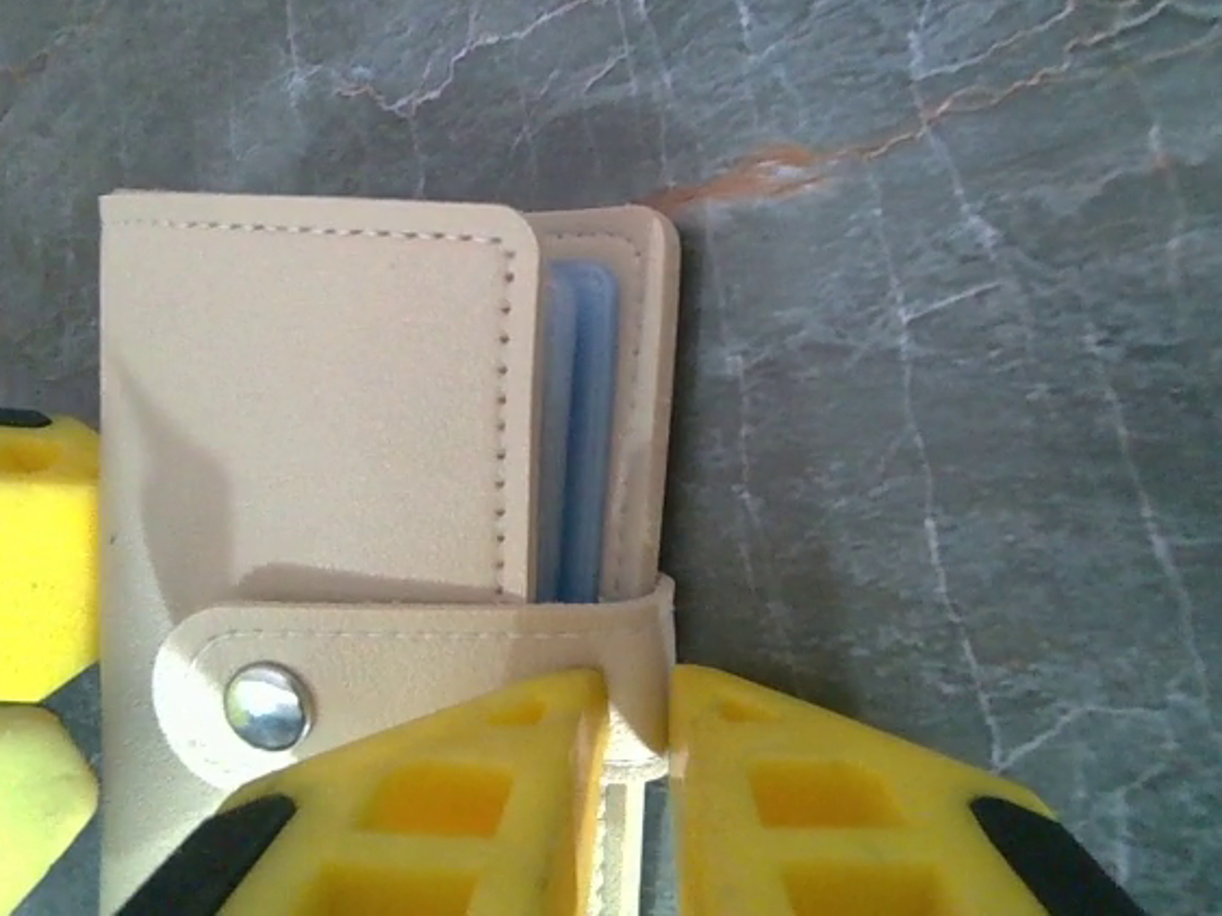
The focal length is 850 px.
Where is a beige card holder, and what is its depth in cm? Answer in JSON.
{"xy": [322, 363], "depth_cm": 9.0}
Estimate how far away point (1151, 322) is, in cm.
7.4
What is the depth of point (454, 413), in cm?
8.7
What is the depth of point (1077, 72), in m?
0.077
